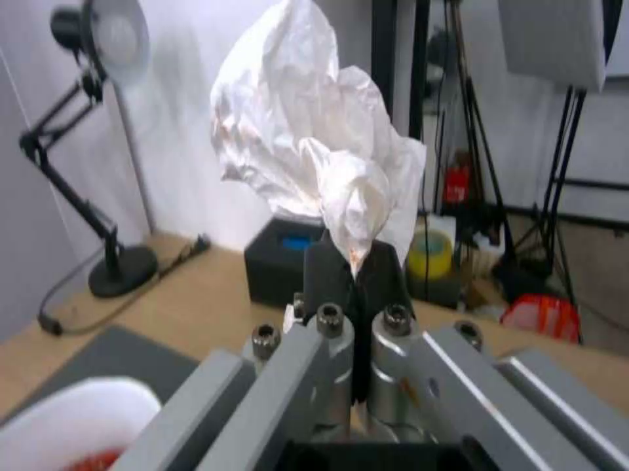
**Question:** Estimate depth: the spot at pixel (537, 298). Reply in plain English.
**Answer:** Somewhere near 1341 millimeters.

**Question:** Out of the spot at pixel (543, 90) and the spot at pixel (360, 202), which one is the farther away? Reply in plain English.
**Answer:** the spot at pixel (543, 90)

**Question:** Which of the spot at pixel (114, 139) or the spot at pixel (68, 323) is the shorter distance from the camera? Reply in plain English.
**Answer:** It looks like the spot at pixel (68, 323) is nearer.

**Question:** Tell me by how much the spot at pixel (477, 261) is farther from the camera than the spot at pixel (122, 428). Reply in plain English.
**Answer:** I'd say 1410 millimeters.

